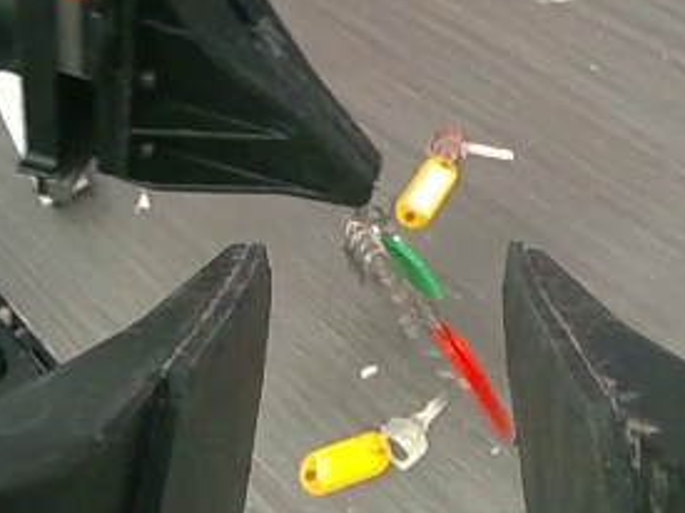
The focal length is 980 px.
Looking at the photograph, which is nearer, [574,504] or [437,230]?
[574,504]

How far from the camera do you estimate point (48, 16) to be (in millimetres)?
247

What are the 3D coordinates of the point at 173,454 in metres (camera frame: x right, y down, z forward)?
(-0.015, 0.017, 0.089)

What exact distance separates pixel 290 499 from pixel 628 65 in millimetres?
316

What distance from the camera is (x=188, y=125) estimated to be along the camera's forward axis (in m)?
0.30

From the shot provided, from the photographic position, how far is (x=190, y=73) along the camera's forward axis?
280 mm

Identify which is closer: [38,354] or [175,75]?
[175,75]

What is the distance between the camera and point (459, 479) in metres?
0.49

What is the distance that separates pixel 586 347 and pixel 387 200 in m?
0.48

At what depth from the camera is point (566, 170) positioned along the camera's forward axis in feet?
1.82

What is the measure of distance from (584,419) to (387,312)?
18.04 inches

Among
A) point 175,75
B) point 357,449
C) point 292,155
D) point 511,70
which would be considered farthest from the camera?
point 511,70

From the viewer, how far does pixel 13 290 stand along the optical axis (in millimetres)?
612

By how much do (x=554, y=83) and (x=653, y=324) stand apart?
165mm

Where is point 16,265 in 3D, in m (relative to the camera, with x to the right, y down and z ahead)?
(-0.201, 0.004, 0.619)

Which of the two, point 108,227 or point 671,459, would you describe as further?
point 108,227

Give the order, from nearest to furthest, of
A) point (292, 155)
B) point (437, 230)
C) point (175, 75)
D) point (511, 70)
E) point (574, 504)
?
point (574, 504) < point (175, 75) < point (292, 155) < point (437, 230) < point (511, 70)

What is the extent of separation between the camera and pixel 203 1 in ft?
0.86

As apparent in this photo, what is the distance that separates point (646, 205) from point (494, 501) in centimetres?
18.1

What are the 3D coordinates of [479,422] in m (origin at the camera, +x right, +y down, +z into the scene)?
(0.070, 0.083, 0.504)

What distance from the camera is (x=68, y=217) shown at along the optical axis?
626mm

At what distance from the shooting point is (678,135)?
548 mm
